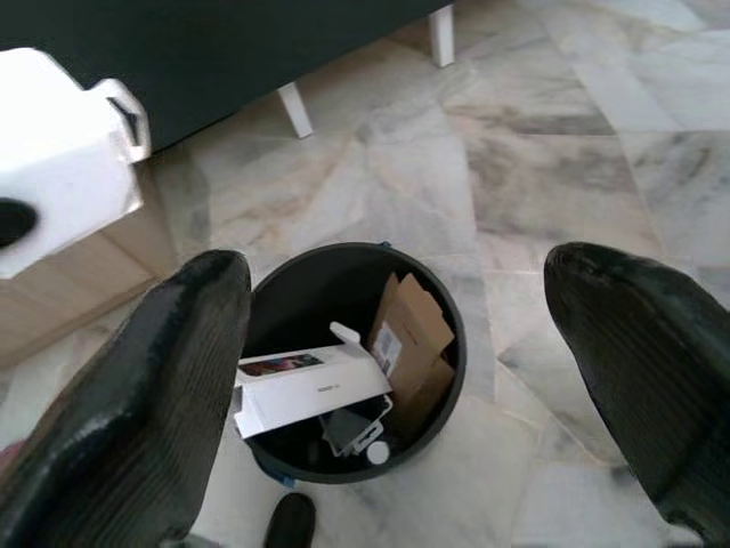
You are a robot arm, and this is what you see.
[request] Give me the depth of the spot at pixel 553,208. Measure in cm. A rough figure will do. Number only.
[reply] 91
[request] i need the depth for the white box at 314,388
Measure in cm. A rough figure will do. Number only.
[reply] 59
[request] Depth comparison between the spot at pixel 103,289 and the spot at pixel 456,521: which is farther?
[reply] spot at pixel 103,289
